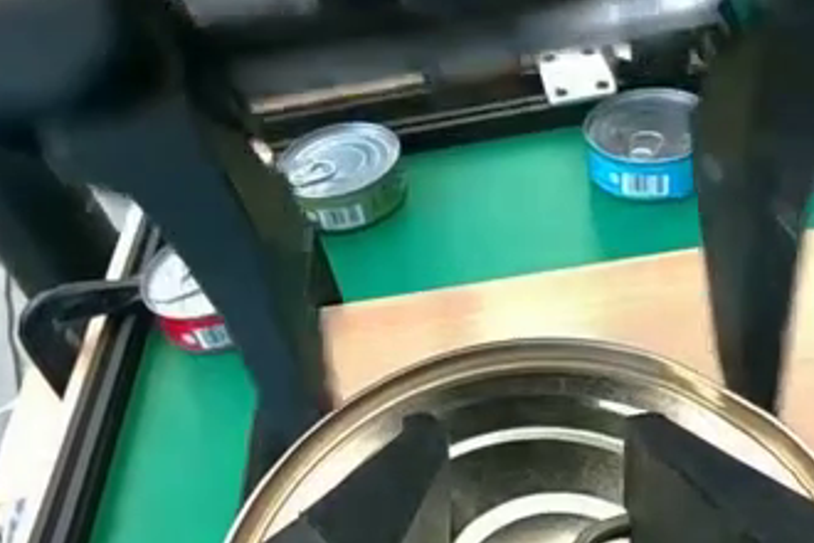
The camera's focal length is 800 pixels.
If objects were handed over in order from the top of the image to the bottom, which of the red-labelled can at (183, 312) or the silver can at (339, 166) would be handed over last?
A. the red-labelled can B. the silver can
A
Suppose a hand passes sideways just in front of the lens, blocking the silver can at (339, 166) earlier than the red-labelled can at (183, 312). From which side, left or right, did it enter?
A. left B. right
B
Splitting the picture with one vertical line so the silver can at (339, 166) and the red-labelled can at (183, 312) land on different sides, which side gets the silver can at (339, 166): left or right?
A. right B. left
A
